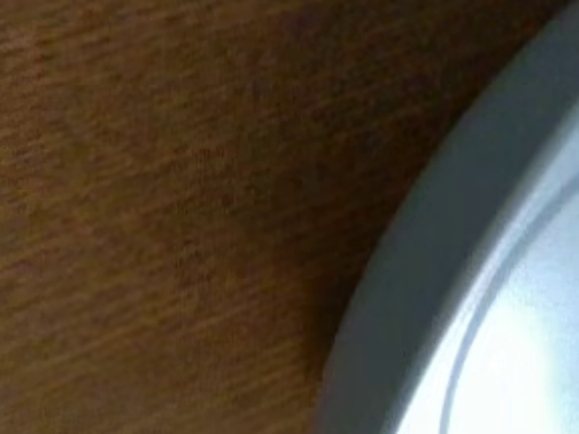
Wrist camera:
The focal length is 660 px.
### Guess how far the spot at [109, 87] is from the lens. No need to be exact. Answer in a sentence.
Measured from the camera, the spot at [109, 87] is 9 centimetres away.

### What's the depth to the spot at [150, 428]? No need to be exact. Answer in a sentence.
In camera coordinates, the spot at [150, 428] has a depth of 10 centimetres.

### Give the depth of the spot at [9, 323] relative to the camera. No need to be exact. Answer in a sentence.
The range from the camera to the spot at [9, 323] is 9 centimetres.

### If I drew a straight line from the spot at [75, 370] to the spot at [287, 1], how long would it be? No need to be exact. Answer in a sentence.
Going straight from the spot at [75, 370] to the spot at [287, 1] covers 6 centimetres.

### In this picture, how far from the camera is the spot at [563, 346]? No need to be exact. Answer in a sentence.
The distance from the camera to the spot at [563, 346] is 11 centimetres.

### What's the z-distance of the spot at [287, 1] from the camera? No need to be exact. Answer in a sentence.
The picture puts the spot at [287, 1] at a depth of 9 centimetres.

